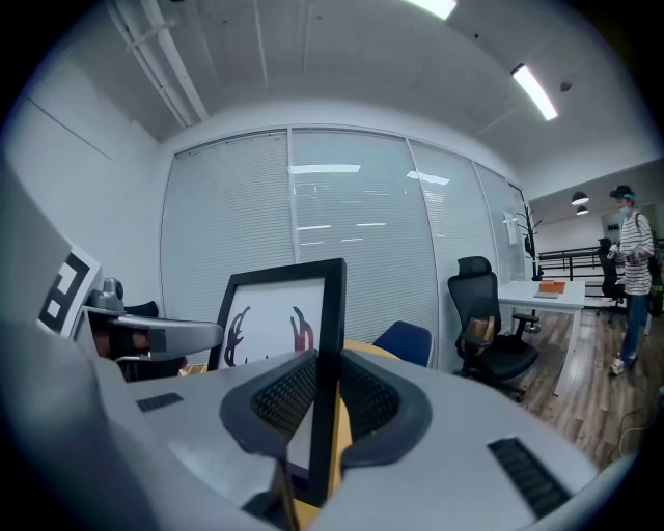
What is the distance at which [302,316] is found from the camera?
11.9 centimetres

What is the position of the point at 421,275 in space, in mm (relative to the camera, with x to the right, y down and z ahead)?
(691, 44, 1115)

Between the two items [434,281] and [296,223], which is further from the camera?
[434,281]

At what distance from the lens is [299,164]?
991 mm

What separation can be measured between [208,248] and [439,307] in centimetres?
178.7

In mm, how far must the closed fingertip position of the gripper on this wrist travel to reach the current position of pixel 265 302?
66

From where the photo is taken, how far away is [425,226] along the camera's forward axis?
1140 mm

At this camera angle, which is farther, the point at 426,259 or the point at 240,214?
the point at 426,259

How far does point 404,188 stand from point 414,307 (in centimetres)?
95.2

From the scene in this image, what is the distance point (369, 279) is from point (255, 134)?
4.736 feet

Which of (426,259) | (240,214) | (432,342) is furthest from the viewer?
(426,259)

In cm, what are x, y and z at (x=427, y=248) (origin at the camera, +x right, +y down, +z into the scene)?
(76.6, -17.1, 113.5)

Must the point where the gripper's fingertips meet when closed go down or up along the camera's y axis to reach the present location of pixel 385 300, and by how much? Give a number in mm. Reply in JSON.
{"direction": "down", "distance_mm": 162}

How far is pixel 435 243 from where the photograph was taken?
1149 mm

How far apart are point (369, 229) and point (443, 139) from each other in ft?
5.370

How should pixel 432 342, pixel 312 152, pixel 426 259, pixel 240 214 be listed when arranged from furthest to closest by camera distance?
pixel 426 259 → pixel 312 152 → pixel 240 214 → pixel 432 342

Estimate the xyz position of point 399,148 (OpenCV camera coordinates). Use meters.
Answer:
(0.612, -1.096, 1.145)

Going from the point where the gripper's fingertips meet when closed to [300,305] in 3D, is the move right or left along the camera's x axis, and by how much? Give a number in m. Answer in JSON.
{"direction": "left", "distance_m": 0.019}

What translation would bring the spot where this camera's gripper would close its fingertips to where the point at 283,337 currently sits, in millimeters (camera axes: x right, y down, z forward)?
(-32, 2, 12)

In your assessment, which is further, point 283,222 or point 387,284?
point 387,284

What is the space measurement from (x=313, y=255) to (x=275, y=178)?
1.990 feet

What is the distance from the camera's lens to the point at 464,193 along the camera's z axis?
1262 mm

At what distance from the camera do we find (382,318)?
104.5cm

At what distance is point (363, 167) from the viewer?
1.071 m

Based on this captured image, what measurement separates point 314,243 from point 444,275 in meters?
1.093

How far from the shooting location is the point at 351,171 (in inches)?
41.44

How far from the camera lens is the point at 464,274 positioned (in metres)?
1.046
